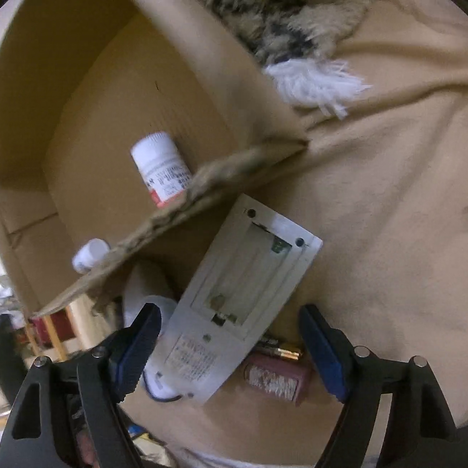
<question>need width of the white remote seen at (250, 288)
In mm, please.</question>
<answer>Roughly 41mm</answer>
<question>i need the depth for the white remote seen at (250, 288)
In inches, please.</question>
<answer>Roughly 3.6in</answer>
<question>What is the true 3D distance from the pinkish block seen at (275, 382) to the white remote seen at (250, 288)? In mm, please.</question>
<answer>Roughly 60mm</answer>
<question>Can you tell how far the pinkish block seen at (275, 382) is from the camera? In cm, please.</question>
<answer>Roughly 10.4cm</answer>
